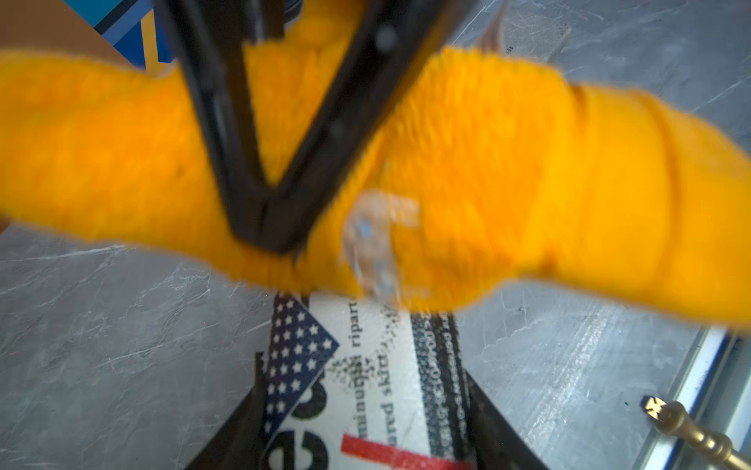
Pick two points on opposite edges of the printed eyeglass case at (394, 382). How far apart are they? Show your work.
True size: about 5.5 cm
Endpoints: (266, 382), (466, 382)
Size in the image = 466 - 266 = 200 px
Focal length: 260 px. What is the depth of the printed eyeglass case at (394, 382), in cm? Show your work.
Depth = focal length * true size / size in the image = 260 * 5.5 / 200 = 7.2 cm
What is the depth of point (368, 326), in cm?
7.1
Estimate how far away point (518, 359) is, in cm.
20.5
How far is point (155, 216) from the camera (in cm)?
5.6
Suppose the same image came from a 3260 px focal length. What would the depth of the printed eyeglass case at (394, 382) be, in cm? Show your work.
Depth = focal length * true size / size in the image = 3260 * 5.5 / 200 = 89.7 cm
